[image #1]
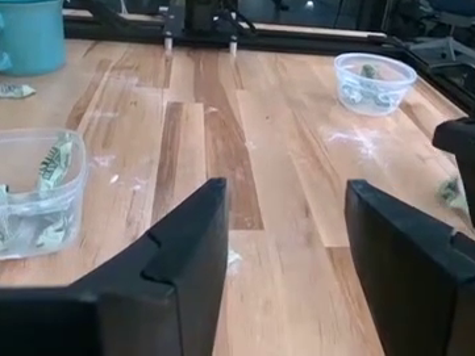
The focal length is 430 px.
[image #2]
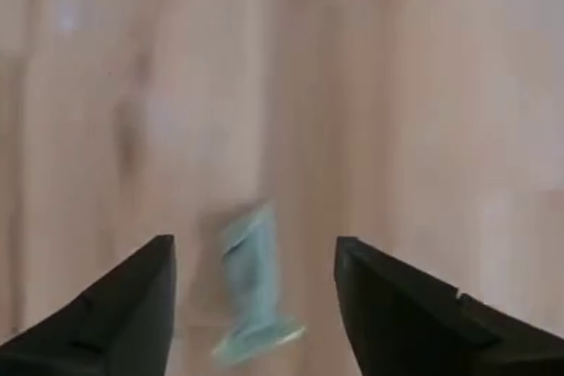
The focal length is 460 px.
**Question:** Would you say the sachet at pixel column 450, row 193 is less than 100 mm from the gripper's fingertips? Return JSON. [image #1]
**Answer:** {"answer": false}

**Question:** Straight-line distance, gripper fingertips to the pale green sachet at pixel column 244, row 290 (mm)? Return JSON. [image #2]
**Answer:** {"answer_mm": 67}

